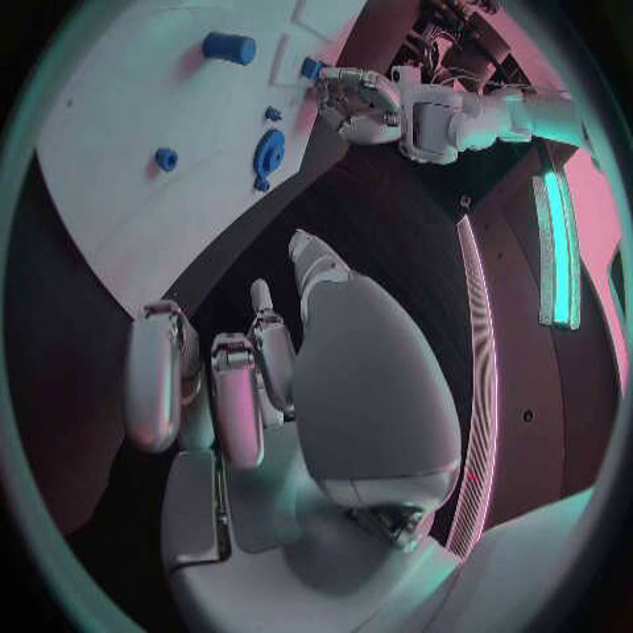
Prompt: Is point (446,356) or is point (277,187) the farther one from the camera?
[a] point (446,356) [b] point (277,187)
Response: a

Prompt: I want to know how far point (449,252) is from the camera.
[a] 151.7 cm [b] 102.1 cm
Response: a

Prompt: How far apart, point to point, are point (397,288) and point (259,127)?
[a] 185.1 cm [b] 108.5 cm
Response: b

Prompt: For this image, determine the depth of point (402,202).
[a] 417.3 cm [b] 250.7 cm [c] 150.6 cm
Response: c

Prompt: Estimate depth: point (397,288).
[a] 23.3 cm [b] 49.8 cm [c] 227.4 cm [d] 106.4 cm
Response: d

